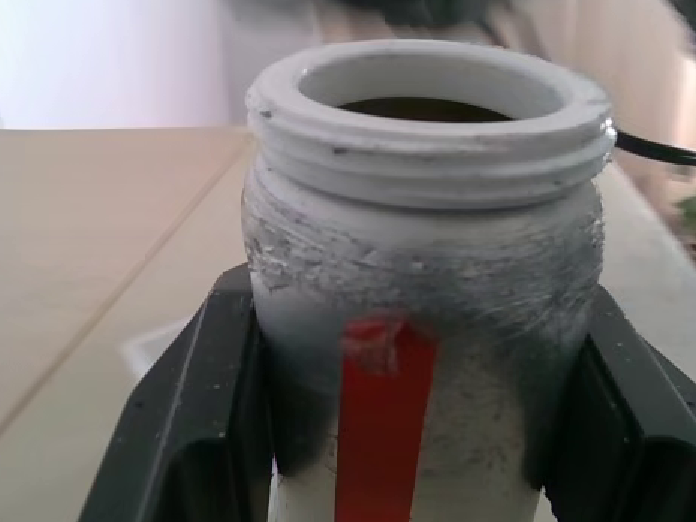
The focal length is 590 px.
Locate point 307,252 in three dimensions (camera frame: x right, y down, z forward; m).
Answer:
(-0.004, -0.001, 0.060)

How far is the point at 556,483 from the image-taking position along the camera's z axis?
7.8cm

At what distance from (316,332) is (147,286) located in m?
0.376

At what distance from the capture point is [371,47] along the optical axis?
7.4cm

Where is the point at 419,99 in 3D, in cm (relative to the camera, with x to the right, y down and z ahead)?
(0.9, -2.1, 7.7)

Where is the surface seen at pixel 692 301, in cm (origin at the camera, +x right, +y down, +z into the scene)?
(20.9, 2.4, 36.1)

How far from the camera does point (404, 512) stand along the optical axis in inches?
2.82

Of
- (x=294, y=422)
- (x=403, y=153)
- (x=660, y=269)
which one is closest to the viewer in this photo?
(x=403, y=153)

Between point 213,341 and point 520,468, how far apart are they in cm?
4.0

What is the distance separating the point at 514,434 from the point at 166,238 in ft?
1.447

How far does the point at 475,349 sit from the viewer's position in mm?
61

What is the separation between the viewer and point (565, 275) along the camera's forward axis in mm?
62

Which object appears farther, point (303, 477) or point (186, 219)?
point (186, 219)

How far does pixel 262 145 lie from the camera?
0.061 metres

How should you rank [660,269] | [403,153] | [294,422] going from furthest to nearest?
[660,269]
[294,422]
[403,153]

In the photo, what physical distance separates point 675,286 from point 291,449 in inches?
14.38

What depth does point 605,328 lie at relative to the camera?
0.073m

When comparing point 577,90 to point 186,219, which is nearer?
point 577,90

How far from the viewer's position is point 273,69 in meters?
0.068

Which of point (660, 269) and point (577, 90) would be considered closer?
point (577, 90)

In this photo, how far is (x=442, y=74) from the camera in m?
0.075
